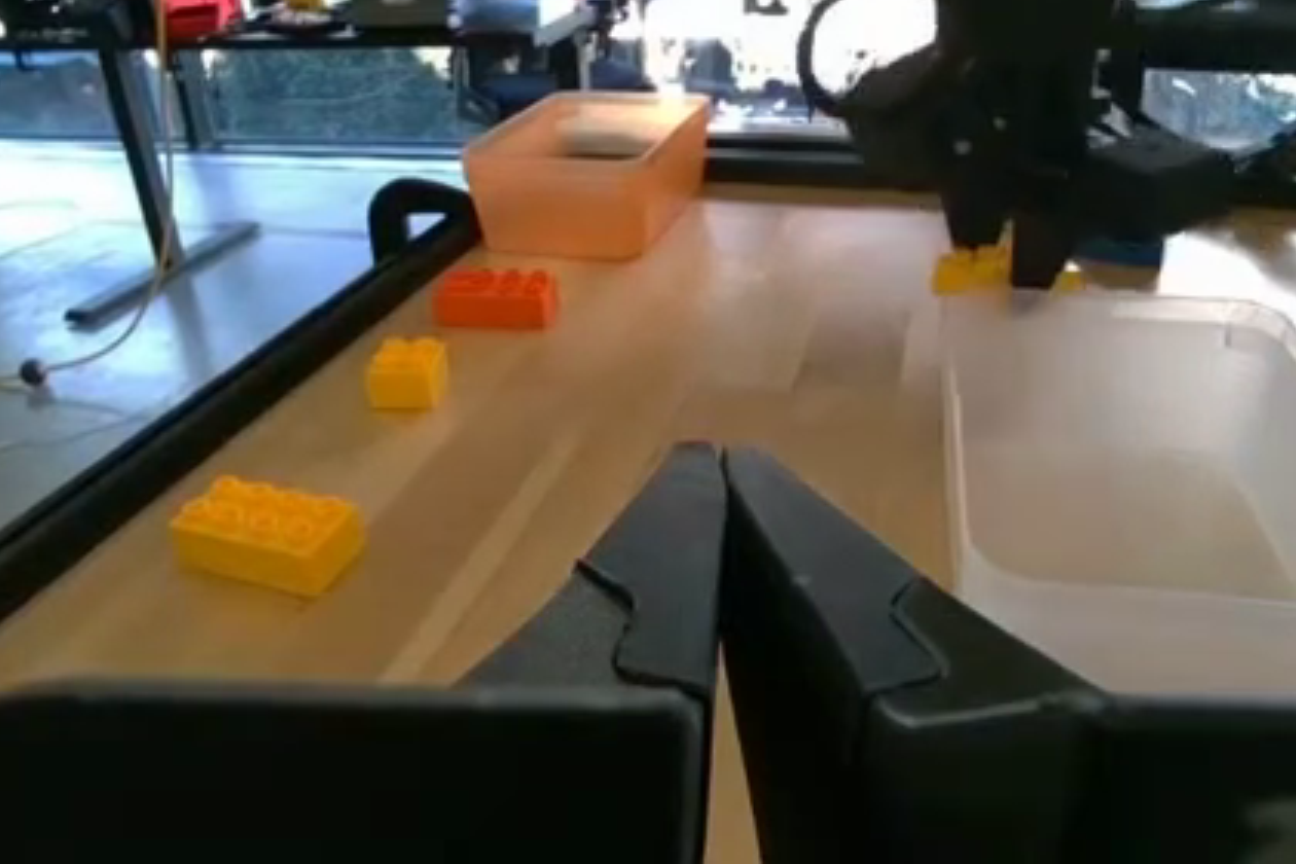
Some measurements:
Prompt: If the aim is to nudge the orange block at pixel <482, 297> so it ends up further from the yellow block at pixel <263, 535>, should the gripper contact the orange block at pixel <482, 297> on its right or left side from the camera's perspective? Format: JSON
Response: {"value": "left"}

Prompt: In this photo, which edge of the orange block at pixel <482, 297> faces toward the yellow block at pixel <263, 535>: right or left? Format: JSON
Response: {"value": "left"}

Prompt: If the photo were flipped upside down, which of the orange block at pixel <482, 297> or the yellow block at pixel <263, 535> would end up nearer the bottom edge? Format: JSON
Response: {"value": "the orange block"}

